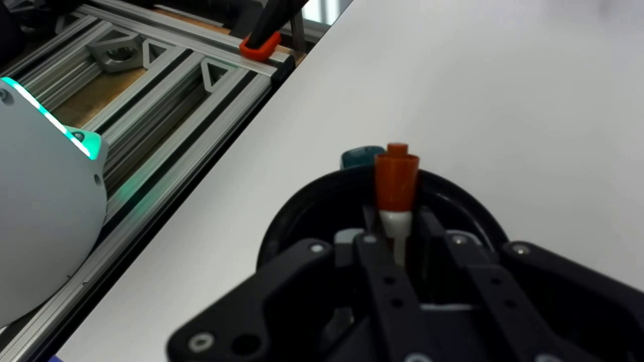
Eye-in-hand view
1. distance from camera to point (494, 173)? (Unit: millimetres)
280 millimetres
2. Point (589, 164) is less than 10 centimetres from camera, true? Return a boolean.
false
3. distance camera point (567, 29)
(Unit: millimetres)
373 millimetres
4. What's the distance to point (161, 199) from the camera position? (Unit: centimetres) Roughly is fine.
27 centimetres
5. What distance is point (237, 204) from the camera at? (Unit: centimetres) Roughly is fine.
27 centimetres
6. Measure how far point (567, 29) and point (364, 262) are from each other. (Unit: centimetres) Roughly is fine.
39 centimetres
